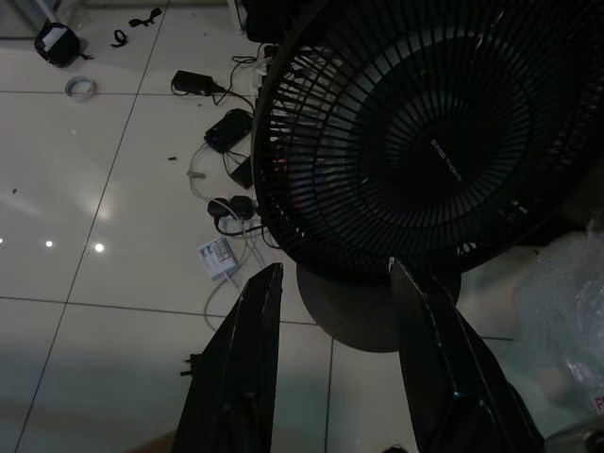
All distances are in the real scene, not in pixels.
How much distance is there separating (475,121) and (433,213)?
0.354 ft

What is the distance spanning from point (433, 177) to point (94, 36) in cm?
111.0

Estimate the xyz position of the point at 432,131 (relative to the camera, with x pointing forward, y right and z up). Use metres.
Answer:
(0.337, 0.109, 0.082)

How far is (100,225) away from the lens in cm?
86.0

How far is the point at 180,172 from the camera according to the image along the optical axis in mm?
882

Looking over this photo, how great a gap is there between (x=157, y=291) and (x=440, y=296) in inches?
31.77

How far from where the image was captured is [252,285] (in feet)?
0.32

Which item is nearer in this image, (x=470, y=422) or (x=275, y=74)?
(x=470, y=422)

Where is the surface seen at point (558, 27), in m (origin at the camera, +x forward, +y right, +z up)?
(0.304, 0.197, 0.156)

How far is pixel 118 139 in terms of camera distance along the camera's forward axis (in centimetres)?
92.6

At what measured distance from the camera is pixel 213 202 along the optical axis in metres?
0.83

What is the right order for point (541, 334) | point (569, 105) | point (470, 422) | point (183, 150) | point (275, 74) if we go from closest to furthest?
point (470, 422) → point (275, 74) → point (569, 105) → point (541, 334) → point (183, 150)

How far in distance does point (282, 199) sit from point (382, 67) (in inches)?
5.87

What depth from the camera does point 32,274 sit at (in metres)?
0.84

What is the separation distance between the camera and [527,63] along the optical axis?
0.32m

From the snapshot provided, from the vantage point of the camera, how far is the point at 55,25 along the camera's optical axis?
997mm

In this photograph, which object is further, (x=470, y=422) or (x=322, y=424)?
(x=322, y=424)

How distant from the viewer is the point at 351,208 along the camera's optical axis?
0.39m

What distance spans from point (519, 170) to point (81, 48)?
115.2 centimetres

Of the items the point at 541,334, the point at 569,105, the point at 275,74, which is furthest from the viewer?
the point at 541,334

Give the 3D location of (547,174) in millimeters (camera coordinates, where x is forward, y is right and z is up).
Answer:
(393, 245, 53)

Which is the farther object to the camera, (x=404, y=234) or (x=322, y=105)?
(x=404, y=234)

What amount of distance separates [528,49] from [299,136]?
19.7 cm
